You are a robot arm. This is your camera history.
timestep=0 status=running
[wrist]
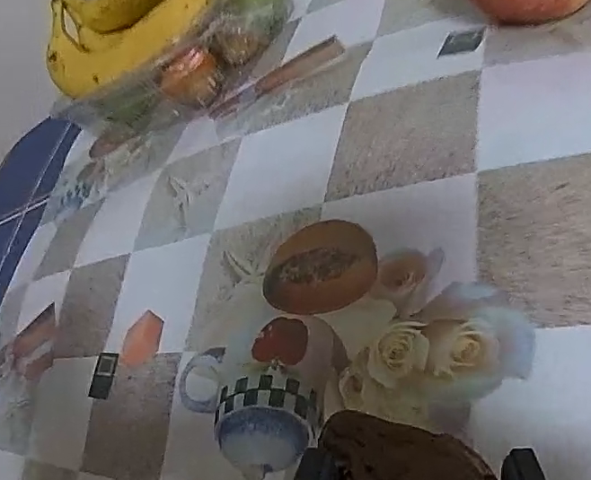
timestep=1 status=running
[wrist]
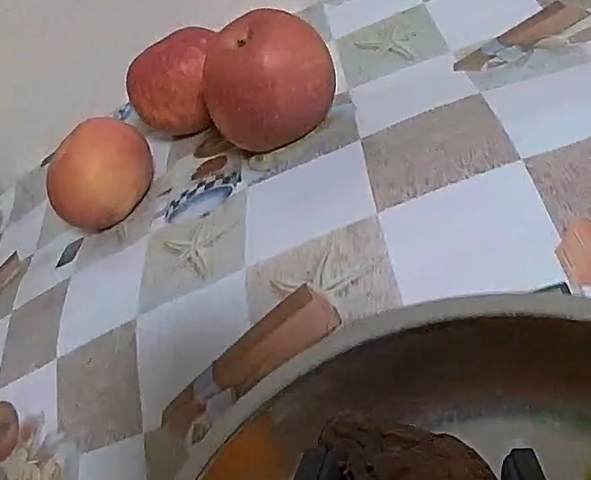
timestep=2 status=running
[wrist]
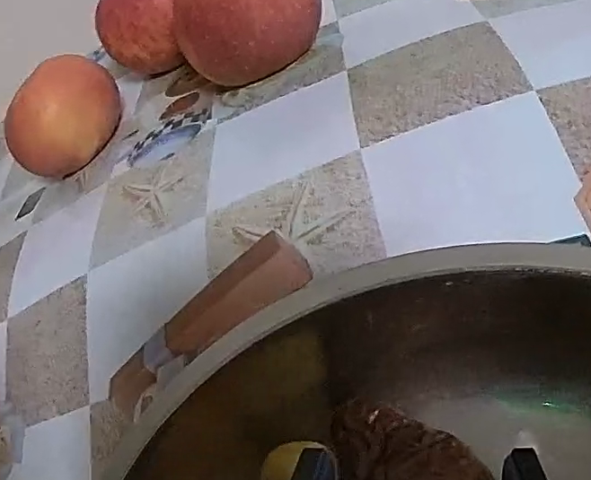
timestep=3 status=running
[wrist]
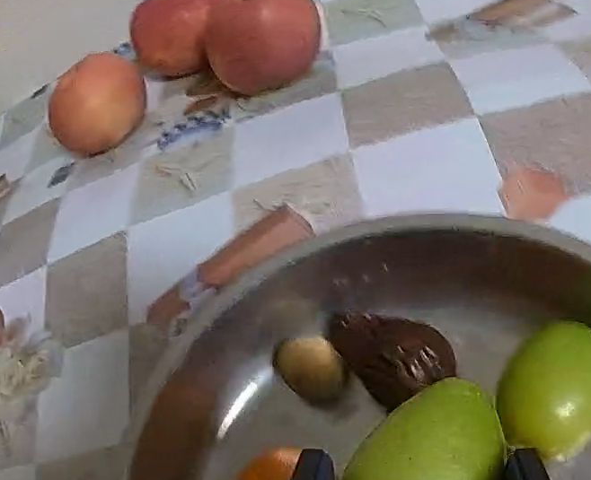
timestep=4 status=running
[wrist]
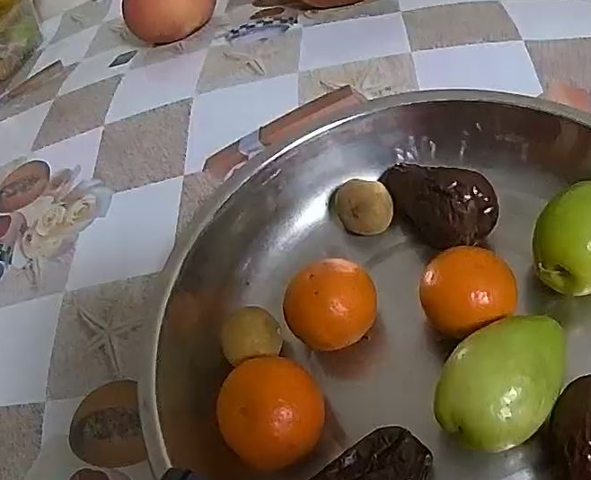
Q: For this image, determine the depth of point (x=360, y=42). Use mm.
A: 319
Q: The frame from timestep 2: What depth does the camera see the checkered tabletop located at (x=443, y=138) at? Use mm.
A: 181
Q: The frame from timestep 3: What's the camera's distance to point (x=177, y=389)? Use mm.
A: 209
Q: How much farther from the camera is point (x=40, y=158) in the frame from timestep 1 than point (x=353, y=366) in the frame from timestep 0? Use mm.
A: 299
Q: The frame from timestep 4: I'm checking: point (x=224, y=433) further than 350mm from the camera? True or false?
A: False.
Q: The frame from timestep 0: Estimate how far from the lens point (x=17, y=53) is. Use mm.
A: 533
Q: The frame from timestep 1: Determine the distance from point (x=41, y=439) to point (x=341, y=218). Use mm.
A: 198
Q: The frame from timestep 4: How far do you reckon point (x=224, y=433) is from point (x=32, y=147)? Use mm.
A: 277
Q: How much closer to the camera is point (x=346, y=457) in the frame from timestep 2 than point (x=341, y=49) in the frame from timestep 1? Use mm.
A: 229
